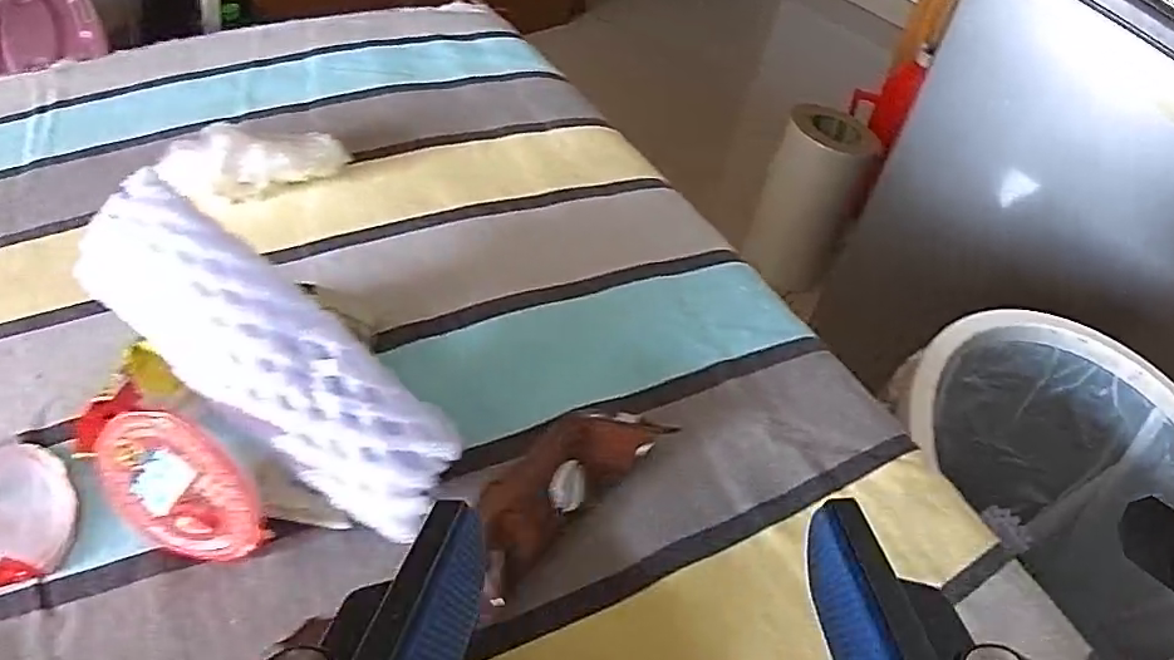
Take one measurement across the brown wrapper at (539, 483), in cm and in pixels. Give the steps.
Actual size ≈ 2.0 cm
Endpoints: (516, 461), (573, 516)
Size in pixels = √((573 − 516)² + (516 − 461)²) = 79 px
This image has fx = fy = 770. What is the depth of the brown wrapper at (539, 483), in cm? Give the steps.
Distance = focal length × actual size / size in pixels = 770 × 2.0 / 79 = 19.5 cm
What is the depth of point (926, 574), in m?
0.215
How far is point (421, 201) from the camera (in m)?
0.288
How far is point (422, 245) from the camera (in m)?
0.270
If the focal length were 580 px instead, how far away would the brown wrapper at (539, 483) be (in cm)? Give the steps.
Distance = focal length × actual size / size in pixels = 580 × 2.0 / 79 = 14.7 cm
